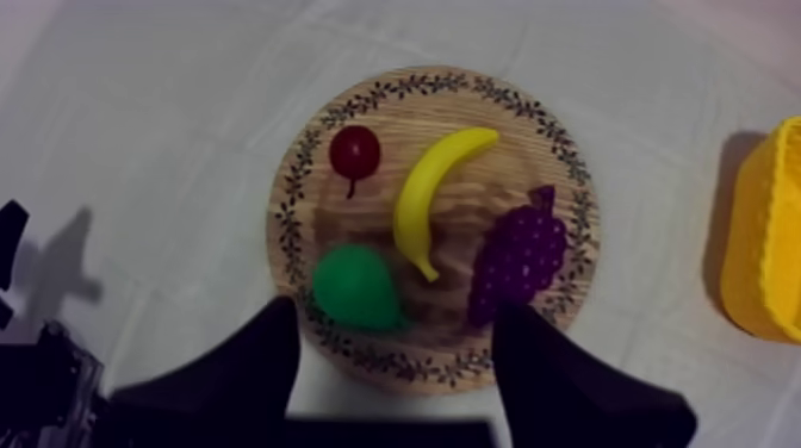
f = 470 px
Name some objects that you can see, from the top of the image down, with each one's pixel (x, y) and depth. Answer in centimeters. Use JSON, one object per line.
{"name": "red toy cherry", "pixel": [354, 151], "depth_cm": 39.8}
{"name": "round wooden plate", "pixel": [309, 212], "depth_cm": 42.3}
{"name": "yellow toy banana", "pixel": [413, 237], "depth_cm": 39.1}
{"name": "purple toy grapes", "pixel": [520, 257], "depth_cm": 36.5}
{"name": "yellow plastic basket", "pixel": [761, 278], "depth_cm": 30.0}
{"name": "green toy fruit", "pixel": [353, 285], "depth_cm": 36.2}

